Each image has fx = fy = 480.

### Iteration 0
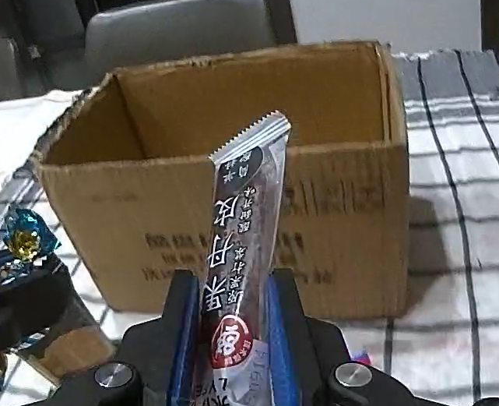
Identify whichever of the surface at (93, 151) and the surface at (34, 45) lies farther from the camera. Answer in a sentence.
It's the surface at (34, 45).
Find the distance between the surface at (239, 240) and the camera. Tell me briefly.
5.0 inches from the camera.

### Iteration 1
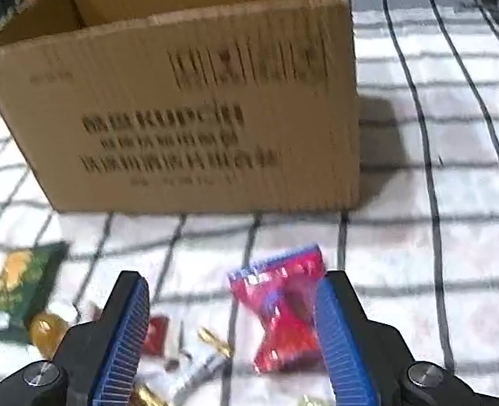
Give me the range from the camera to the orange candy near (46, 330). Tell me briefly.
Around 10.9 inches.
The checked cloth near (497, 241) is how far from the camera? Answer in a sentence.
The depth is 11.0 inches.

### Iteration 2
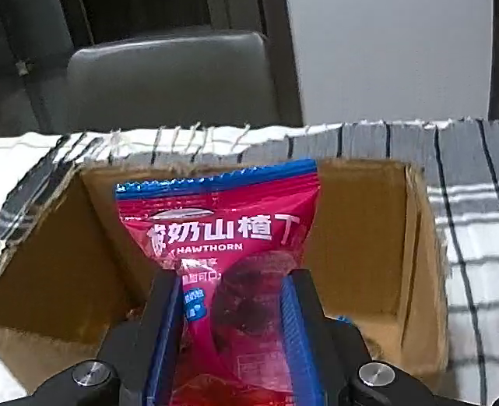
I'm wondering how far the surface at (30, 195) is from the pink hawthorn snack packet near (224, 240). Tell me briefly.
About 22.0 inches.
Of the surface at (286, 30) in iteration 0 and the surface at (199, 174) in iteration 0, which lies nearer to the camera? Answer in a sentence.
It looks like the surface at (199, 174) in iteration 0 is nearer.
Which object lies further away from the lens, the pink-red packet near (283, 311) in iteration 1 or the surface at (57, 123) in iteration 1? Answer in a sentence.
It would be the surface at (57, 123) in iteration 1.
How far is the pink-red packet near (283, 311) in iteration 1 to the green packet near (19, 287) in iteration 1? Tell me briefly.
Straight line: 7.4 inches.
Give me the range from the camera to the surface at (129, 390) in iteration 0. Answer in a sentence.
The depth is 3.1 inches.
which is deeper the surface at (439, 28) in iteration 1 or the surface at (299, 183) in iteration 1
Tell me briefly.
the surface at (439, 28) in iteration 1
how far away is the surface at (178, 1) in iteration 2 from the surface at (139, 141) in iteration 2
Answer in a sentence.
They're about 116.0 inches apart.
